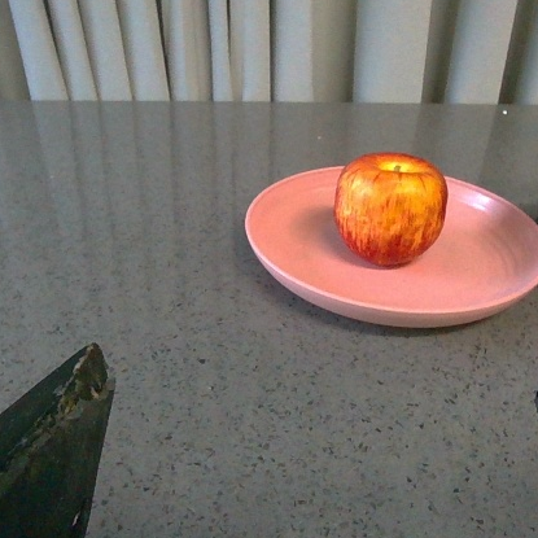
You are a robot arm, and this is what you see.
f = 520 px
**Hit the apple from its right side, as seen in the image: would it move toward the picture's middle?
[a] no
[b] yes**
[b]

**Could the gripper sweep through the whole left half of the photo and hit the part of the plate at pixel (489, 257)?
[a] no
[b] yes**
[a]

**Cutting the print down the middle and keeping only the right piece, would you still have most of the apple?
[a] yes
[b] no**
[a]

